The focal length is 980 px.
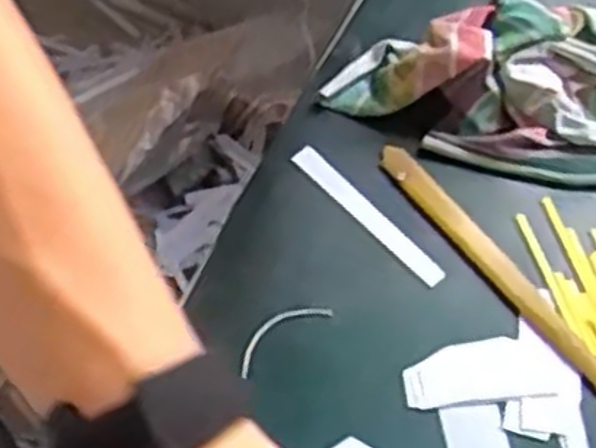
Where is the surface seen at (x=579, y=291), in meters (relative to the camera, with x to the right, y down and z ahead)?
(0.150, 0.036, 0.528)

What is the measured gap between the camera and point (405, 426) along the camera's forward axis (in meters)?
0.485

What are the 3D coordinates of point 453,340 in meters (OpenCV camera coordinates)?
(0.081, 0.060, 0.508)

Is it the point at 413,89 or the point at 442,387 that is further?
the point at 413,89

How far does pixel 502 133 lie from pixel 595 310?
0.113 meters

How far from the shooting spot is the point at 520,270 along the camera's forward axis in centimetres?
53.4

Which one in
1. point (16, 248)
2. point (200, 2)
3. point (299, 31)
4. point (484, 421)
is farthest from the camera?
point (200, 2)

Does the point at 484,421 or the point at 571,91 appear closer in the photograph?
the point at 484,421

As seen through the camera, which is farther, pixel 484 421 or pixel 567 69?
pixel 567 69

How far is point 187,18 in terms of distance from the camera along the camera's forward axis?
1525 millimetres

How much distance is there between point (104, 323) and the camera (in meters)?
0.253

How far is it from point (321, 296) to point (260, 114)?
70.9 cm

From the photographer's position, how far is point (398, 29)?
0.604 m

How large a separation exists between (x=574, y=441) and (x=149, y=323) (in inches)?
11.66

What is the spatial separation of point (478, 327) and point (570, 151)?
0.124 m

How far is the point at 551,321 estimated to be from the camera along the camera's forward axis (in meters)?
0.516

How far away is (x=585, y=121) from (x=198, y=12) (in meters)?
1.030

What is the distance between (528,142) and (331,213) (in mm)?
120

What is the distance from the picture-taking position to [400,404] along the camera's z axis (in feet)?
1.609

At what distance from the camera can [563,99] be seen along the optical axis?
56.3 cm

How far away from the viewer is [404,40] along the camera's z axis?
0.595m

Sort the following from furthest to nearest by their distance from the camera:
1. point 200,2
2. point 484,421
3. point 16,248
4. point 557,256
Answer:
point 200,2, point 557,256, point 484,421, point 16,248

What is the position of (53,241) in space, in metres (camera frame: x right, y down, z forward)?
(-0.063, 0.004, 0.252)
